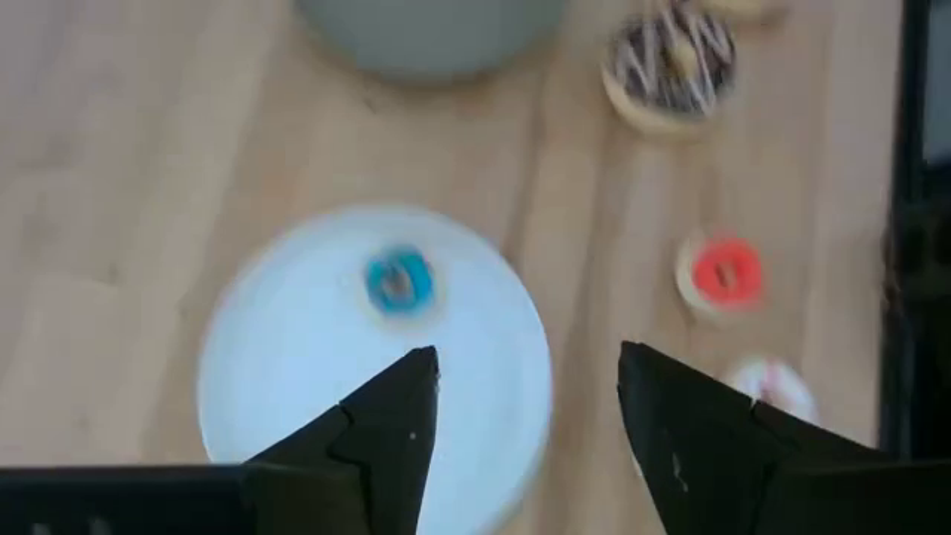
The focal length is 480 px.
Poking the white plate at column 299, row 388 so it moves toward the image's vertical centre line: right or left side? Left
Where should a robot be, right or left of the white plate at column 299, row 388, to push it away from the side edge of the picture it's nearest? Left
